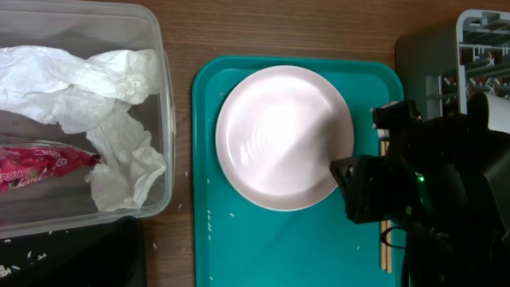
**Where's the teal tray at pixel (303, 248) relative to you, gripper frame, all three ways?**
40 mm right; 237 mm down; 203 mm forward

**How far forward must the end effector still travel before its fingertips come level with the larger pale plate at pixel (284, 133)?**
269 mm

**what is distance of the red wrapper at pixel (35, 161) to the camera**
241 mm

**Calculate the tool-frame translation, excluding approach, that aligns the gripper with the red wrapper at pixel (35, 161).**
209 mm left; 56 mm down

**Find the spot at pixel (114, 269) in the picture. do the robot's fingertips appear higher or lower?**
higher

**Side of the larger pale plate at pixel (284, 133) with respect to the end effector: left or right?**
right

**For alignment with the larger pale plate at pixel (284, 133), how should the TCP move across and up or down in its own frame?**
13 mm right; 93 mm down

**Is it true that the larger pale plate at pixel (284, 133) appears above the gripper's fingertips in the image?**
yes

